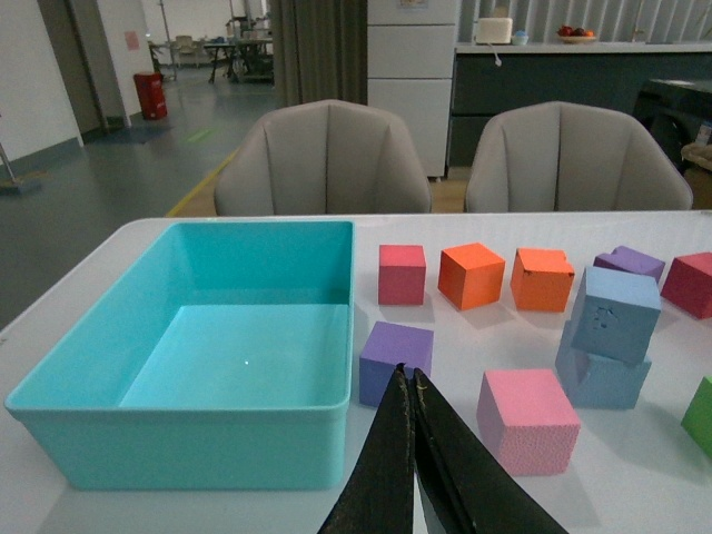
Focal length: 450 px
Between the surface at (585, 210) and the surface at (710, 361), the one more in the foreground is the surface at (710, 361).
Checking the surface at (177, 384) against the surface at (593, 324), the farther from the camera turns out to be the surface at (177, 384).
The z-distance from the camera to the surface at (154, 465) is 32.9 cm.
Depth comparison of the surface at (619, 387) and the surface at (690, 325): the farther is the surface at (690, 325).
